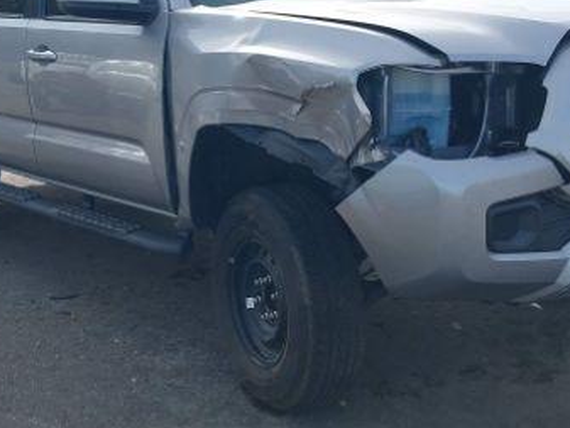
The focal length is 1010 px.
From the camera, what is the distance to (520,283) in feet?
11.3

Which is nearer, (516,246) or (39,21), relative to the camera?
(516,246)

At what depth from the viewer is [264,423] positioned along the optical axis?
3.96m

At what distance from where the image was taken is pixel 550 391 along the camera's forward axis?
4152 mm

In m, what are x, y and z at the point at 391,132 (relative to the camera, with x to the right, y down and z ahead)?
(0.36, -0.27, 3.39)

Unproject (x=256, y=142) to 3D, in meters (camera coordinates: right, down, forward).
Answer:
(-0.11, -0.27, 3.78)

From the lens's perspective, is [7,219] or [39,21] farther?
[7,219]

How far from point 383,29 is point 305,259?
0.86 m

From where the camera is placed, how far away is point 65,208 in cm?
516

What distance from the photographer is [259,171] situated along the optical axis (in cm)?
415

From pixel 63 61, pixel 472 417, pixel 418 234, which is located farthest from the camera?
pixel 63 61

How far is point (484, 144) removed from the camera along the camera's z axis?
11.2 feet

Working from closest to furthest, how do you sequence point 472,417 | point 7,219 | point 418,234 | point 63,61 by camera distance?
point 418,234 < point 472,417 < point 63,61 < point 7,219

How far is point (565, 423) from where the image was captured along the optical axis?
3863mm

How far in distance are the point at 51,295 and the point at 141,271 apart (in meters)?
0.57

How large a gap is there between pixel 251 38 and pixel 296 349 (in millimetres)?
1181

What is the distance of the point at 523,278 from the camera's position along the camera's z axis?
342 cm

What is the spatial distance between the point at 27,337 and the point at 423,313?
76.1 inches

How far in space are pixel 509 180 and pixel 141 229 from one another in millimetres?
1990

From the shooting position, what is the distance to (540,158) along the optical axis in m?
3.34

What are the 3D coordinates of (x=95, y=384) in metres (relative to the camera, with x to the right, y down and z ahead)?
(-0.81, 0.72, 4.36)

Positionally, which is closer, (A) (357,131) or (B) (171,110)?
(A) (357,131)

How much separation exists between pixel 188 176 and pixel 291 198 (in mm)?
615
